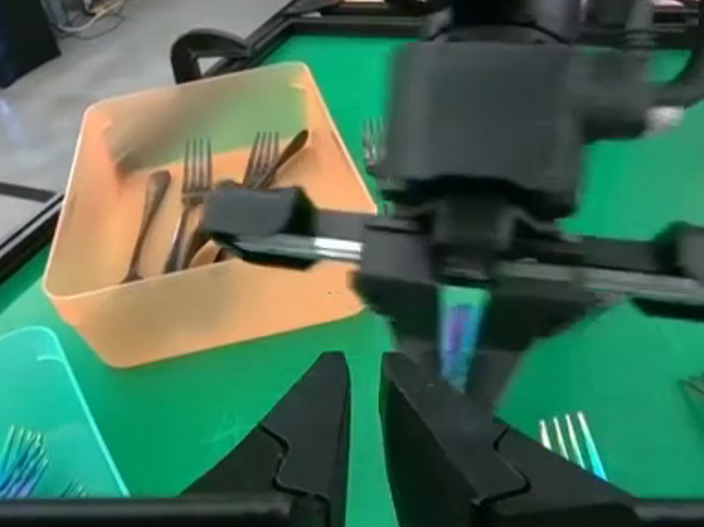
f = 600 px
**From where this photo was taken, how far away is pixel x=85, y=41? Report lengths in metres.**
~3.339 meters

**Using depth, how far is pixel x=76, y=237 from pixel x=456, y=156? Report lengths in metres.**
~0.290 meters

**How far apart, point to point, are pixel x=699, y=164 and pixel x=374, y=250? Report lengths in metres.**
~0.366 meters

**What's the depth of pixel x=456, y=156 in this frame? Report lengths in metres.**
~0.145 meters

